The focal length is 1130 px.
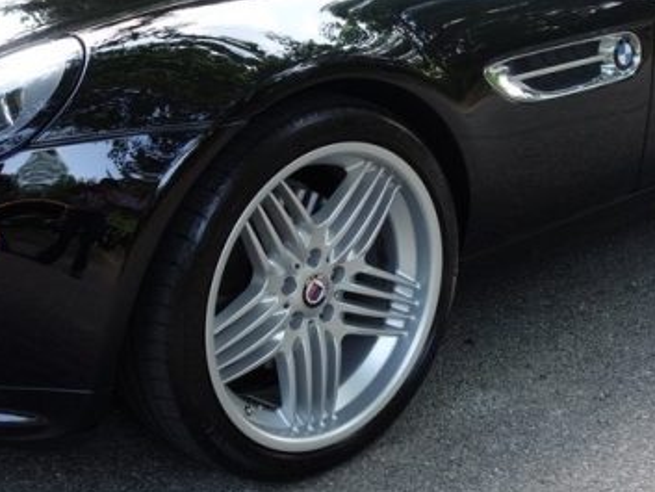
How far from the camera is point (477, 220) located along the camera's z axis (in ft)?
7.94

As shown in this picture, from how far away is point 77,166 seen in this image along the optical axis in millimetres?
1752

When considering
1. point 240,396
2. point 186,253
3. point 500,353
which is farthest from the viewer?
point 500,353

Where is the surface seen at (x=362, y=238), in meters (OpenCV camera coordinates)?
(0.07, -0.02, 2.22)

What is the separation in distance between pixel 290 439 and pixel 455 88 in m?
0.74

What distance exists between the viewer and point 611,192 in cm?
269

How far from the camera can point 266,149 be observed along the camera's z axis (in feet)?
6.34

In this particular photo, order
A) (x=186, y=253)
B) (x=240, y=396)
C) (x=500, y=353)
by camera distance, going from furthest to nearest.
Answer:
(x=500, y=353) → (x=240, y=396) → (x=186, y=253)

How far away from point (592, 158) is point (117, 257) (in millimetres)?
1226

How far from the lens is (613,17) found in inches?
97.9

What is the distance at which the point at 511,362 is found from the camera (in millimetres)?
2651

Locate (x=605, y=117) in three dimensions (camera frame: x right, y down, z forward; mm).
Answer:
(623, -287, 2533)

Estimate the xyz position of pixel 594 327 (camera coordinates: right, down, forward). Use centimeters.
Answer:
(66, 20, 282)

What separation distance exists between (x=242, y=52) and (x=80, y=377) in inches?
23.9

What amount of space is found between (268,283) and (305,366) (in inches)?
7.9

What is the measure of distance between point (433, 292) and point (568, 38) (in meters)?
0.62

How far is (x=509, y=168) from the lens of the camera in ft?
7.82

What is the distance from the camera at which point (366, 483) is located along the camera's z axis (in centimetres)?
220

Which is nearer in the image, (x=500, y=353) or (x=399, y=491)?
(x=399, y=491)

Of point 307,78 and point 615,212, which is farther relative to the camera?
point 615,212

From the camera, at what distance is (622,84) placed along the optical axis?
2.54 meters

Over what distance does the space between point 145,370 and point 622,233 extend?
1.90 metres

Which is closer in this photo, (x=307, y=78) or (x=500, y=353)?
(x=307, y=78)
